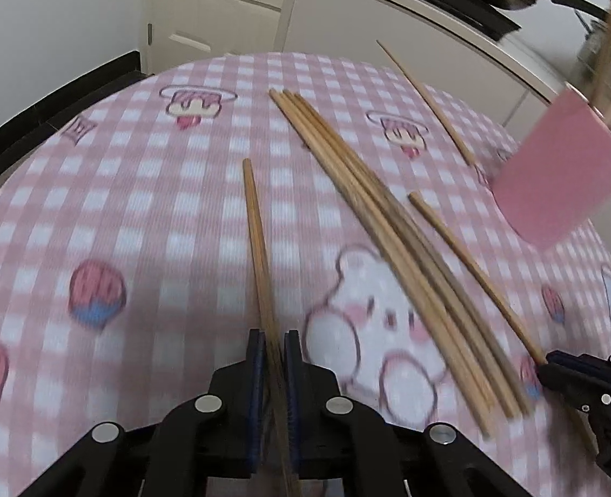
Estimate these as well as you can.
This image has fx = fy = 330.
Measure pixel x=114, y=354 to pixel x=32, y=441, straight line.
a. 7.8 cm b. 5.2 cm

b

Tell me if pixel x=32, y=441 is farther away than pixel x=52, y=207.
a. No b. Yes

a

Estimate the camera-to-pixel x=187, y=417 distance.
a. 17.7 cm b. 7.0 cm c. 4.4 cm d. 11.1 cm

b

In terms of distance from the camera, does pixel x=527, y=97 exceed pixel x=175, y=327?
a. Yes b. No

a

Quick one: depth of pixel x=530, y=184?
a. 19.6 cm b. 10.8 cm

a

